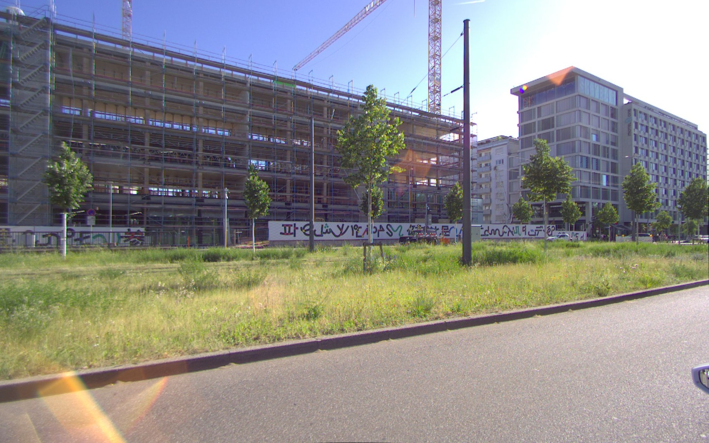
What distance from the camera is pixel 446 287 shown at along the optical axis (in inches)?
314

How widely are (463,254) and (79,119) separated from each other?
4042 centimetres

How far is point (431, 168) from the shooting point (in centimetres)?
6478

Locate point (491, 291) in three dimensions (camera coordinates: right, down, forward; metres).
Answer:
(2.75, 1.32, 7.45)

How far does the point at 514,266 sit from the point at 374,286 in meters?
6.38

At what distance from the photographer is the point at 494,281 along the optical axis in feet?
27.6

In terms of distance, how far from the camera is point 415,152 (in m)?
69.1

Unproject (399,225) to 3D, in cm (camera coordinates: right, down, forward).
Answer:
(572, 10, 4882)

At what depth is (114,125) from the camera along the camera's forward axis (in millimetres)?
38342

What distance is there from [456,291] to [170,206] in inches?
1591

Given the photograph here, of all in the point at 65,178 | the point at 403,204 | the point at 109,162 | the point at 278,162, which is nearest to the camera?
the point at 65,178

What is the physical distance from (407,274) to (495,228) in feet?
165

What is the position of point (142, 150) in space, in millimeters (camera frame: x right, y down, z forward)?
(-27303, -9034, 46162)

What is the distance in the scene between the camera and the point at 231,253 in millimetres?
19616

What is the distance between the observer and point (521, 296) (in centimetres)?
700

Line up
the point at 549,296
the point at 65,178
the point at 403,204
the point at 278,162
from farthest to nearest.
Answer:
the point at 403,204
the point at 278,162
the point at 65,178
the point at 549,296

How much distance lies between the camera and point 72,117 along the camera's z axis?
118 feet

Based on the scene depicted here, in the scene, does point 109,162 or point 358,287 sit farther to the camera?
point 109,162

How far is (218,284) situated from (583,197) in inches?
3423

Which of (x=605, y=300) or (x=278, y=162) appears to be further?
(x=278, y=162)

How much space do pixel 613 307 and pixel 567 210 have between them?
44.8 metres

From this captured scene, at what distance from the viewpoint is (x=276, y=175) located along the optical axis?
4772cm
